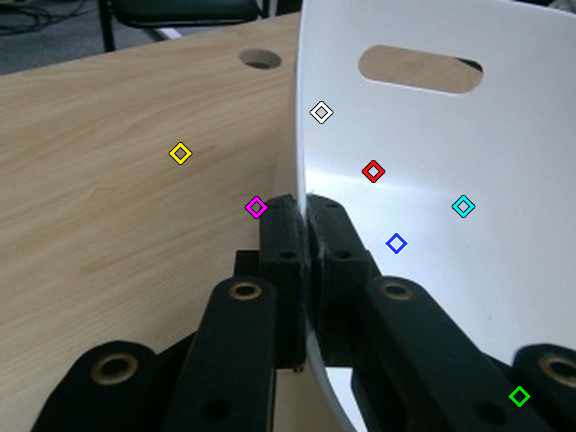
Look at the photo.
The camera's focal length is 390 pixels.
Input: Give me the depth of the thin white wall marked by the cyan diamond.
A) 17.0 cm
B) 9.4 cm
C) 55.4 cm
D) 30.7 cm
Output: D
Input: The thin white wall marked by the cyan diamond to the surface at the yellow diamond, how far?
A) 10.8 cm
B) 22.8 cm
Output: B
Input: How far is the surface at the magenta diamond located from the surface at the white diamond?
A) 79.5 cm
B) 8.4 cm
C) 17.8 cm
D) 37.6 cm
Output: B
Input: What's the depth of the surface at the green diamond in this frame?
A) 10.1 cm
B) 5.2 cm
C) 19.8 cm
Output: B
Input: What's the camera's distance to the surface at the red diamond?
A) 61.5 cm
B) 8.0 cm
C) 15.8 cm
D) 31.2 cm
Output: D
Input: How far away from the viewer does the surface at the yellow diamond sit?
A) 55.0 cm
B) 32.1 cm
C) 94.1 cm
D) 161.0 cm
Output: B
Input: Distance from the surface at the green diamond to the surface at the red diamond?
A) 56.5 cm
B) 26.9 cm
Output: B
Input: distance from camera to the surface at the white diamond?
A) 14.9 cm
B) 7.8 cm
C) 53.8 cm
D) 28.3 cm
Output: D
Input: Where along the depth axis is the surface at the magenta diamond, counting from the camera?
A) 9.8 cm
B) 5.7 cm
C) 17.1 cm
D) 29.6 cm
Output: D
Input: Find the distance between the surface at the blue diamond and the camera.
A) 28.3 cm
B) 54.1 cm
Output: A
